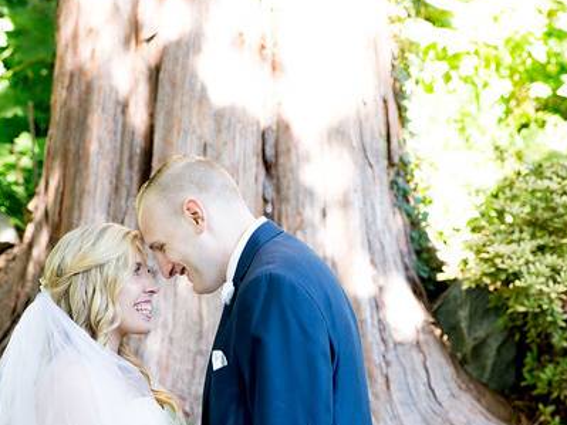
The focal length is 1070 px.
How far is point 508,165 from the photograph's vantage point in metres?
7.18

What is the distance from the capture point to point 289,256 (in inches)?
122

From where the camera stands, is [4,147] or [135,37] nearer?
[135,37]

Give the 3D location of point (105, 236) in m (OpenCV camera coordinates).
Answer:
(-0.60, 0.08, 3.61)

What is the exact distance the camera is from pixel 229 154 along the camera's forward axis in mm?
5543

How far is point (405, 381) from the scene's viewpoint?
5849mm

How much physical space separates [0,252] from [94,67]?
2398mm

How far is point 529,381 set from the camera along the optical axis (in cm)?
614

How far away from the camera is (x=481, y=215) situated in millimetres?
6546

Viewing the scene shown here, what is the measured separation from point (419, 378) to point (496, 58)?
2.92 metres

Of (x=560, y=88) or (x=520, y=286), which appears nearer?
(x=520, y=286)

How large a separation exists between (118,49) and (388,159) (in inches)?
67.4

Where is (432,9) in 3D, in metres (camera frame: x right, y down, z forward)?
(1.11, -1.52, 8.06)

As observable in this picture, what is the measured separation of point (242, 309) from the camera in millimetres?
3002

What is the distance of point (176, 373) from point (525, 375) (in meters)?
2.04

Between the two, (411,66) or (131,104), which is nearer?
(131,104)

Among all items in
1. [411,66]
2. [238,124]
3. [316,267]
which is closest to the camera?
[316,267]

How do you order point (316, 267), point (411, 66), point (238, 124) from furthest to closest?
point (411, 66) → point (238, 124) → point (316, 267)

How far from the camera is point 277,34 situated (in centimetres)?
577

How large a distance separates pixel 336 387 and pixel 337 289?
0.29 m

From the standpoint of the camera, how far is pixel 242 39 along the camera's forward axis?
5.64 metres

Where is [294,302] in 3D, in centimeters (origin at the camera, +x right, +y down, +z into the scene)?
(3, 24, 294)

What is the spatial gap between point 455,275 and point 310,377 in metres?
3.56
